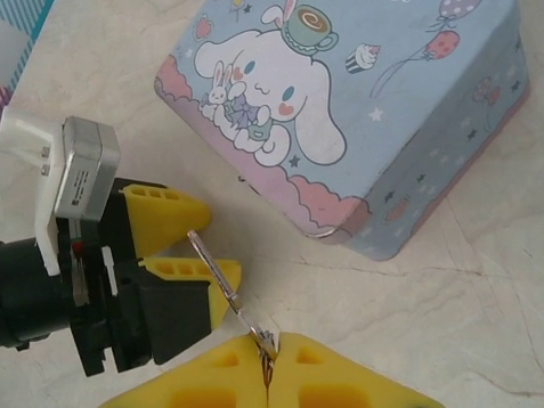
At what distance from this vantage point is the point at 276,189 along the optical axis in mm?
206

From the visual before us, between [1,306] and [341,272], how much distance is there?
0.603 ft

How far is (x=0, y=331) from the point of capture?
23.3cm

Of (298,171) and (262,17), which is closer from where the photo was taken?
(298,171)

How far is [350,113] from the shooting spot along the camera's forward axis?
0.19 m

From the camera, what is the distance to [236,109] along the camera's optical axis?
234 mm

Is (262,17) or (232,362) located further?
(262,17)

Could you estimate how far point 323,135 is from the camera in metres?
0.20

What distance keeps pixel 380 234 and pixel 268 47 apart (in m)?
0.11

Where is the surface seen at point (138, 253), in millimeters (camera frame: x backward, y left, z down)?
(-305, 91, 34)

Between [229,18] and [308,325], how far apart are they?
0.18 m

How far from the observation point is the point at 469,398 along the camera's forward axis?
20.7 cm

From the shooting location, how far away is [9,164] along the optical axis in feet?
1.79

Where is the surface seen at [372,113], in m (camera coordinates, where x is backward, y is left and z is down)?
(-0.188, -0.042, -0.038)

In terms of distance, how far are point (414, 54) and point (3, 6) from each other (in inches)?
26.40

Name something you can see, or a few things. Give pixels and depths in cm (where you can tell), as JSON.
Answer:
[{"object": "tin", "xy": [356, 89], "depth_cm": 19.6}, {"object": "key", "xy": [224, 283]}]

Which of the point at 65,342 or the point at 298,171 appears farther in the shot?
the point at 65,342

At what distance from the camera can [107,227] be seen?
0.871 feet
